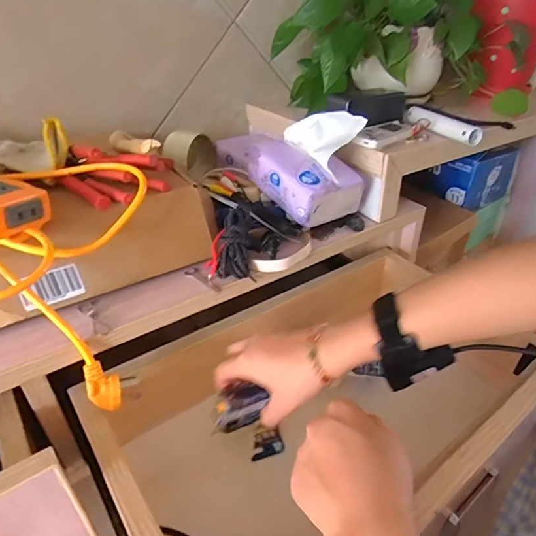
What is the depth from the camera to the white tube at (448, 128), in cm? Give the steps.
Opposite edges: (405, 112), (482, 139)
Actual size parallel to the image plane ≈ 12.4 cm
Apparent size = √((482 − 405)² + (139 − 112)²) = 82 px
Focal length ≈ 410 px
Depth = focal length × actual size ÷ apparent size = 410 × 12.4 ÷ 82 = 62.0 cm
